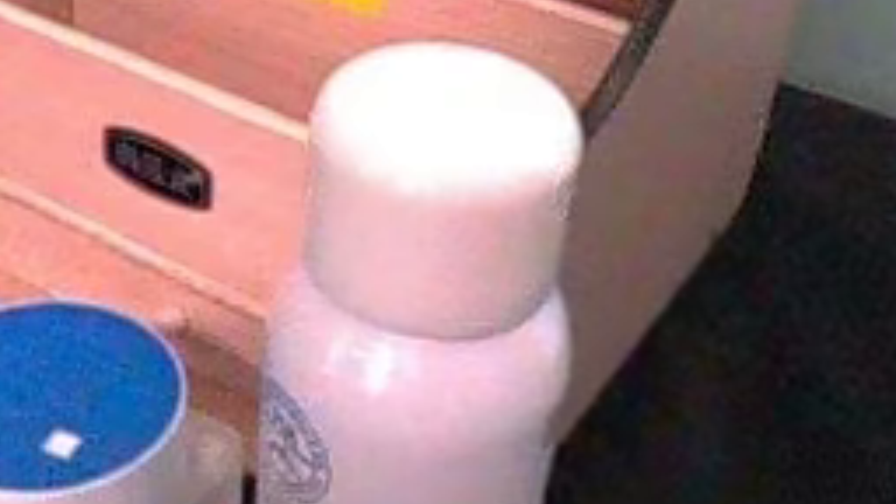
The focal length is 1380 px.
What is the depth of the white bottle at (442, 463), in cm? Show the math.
Real span ≈ 4.1 cm
Edge pixels: (261, 438), (545, 478)
Span in pixels = √((545 − 261)² + (478 − 438)²) = 287 px
Distance from the camera = focal length × real span ÷ span in pixels = 1380 × 4.1 ÷ 287 = 19.7 cm
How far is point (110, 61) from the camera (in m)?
0.298
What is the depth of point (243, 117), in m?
0.282
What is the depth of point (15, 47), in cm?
31.5
